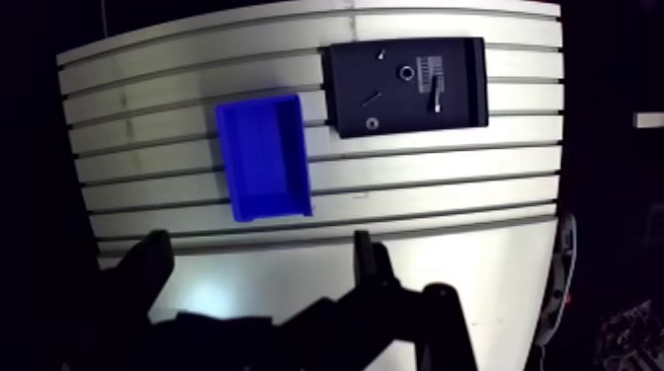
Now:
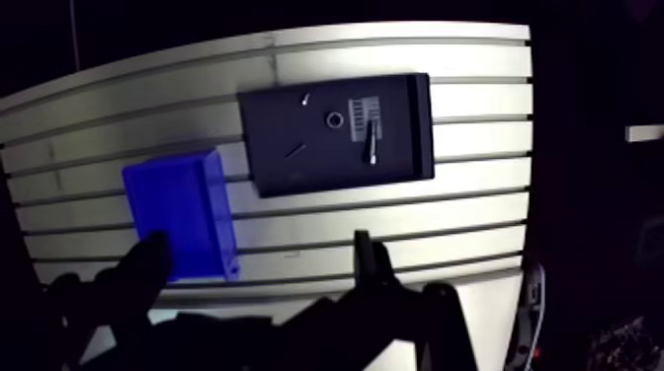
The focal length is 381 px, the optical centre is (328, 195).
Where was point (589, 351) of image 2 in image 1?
[600, 332]
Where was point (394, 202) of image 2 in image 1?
[452, 149]
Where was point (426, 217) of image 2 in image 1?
[478, 163]
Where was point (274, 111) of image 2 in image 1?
[353, 63]
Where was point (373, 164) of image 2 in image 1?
[437, 112]
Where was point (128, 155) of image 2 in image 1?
[208, 102]
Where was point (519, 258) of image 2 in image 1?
[553, 206]
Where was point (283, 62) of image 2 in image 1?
[360, 22]
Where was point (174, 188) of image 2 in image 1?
[254, 133]
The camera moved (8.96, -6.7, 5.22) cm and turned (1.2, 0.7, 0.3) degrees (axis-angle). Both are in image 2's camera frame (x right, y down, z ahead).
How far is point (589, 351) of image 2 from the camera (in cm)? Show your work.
Same point in image 1: (600, 332)
Lens distortion: too large to triangulate
Depth by eye ≈ 172.0 cm
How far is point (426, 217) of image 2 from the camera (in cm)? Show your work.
Same point in image 1: (478, 163)
Lens distortion: too large to triangulate
Depth by eye ≈ 48.5 cm
